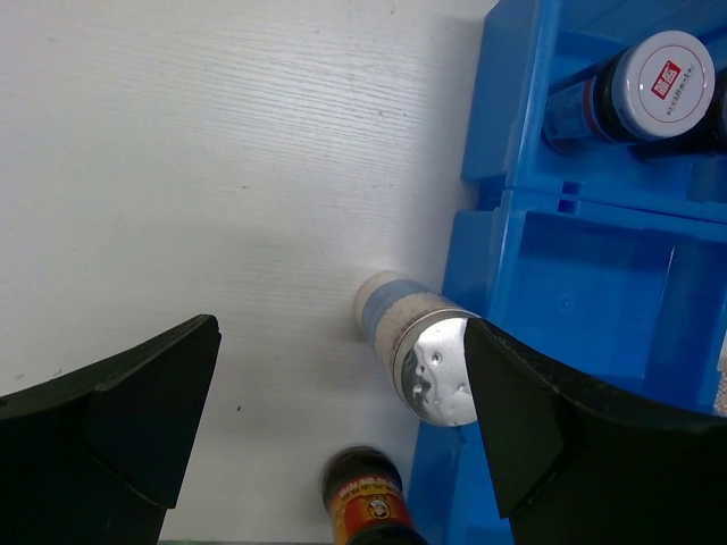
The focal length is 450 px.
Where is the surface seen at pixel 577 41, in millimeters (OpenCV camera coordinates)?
(176, -186, 349)

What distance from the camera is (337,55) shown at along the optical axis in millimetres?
326

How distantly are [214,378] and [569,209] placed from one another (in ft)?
0.916

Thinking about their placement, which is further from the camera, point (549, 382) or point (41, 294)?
point (41, 294)

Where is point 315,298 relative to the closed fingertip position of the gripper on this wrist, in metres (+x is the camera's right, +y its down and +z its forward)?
(-0.026, 0.000, 0.203)

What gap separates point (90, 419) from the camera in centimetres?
8.0

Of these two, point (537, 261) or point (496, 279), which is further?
point (537, 261)

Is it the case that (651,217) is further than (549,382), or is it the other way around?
(651,217)

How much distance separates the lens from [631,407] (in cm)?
7.4

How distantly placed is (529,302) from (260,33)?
0.298 metres

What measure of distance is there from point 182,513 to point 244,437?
8.3 cm

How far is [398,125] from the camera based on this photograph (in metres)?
0.341

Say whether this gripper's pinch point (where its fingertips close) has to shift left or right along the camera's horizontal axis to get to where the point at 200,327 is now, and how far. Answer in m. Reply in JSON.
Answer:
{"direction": "left", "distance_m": 0.041}

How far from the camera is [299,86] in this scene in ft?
1.067

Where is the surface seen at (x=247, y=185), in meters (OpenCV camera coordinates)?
(-0.080, -0.068, 0.331)

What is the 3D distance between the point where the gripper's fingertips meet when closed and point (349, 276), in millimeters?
205

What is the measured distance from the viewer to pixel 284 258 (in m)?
0.344

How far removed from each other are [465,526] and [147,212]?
0.303 metres

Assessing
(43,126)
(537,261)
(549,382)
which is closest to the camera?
(549,382)

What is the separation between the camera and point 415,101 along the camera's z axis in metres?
0.340

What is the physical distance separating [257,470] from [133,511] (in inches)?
11.62

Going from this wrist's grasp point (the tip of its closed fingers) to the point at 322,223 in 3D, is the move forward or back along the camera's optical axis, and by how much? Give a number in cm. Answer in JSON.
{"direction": "forward", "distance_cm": 19.4}

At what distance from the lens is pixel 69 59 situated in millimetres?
301

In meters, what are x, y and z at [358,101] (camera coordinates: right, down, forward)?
(0.003, -0.131, 0.333)

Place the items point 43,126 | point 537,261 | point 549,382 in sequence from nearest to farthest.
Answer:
point 549,382, point 43,126, point 537,261

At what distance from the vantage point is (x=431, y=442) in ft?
1.138

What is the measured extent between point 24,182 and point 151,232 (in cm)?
9.0
